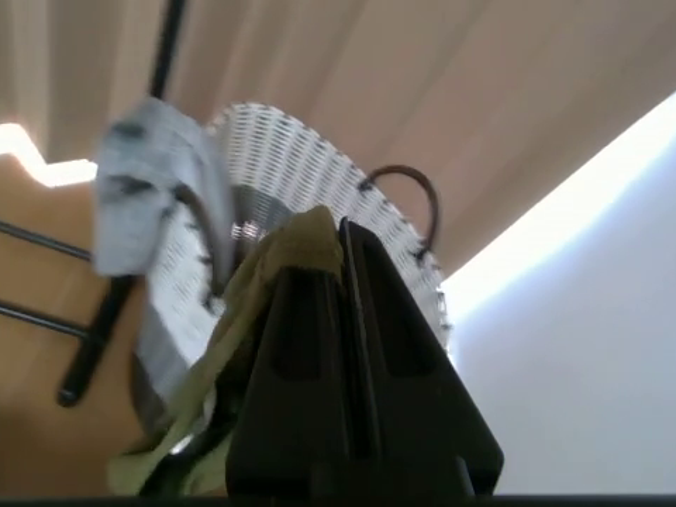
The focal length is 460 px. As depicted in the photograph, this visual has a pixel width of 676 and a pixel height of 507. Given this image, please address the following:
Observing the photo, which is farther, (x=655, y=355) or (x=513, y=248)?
(x=513, y=248)

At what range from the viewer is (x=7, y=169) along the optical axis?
835mm

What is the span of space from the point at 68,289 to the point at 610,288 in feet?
3.050

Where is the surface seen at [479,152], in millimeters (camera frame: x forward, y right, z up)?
(982, 291, 209)

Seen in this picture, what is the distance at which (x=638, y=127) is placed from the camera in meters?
0.857

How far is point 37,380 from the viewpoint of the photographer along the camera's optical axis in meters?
0.676

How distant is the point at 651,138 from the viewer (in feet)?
2.661

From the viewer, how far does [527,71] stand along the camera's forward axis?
2.811ft

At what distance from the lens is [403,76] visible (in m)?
0.849

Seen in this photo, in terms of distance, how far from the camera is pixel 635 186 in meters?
0.817

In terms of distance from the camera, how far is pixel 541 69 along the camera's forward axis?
853mm

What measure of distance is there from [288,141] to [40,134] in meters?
0.571

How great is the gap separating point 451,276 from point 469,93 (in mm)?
440

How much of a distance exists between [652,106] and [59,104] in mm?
1086

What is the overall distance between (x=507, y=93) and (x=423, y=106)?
15.6 cm

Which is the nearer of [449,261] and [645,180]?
[645,180]

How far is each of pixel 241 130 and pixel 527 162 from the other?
588 mm

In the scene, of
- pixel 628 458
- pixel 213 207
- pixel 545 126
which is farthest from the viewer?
pixel 545 126

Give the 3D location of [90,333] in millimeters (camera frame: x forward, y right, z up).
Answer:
(738, -414, -134)

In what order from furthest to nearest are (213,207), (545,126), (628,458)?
(545,126)
(628,458)
(213,207)

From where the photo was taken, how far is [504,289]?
100.1 cm

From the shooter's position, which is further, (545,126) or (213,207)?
(545,126)

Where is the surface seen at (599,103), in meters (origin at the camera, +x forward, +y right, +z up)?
(0.863, 0.467, 0.269)
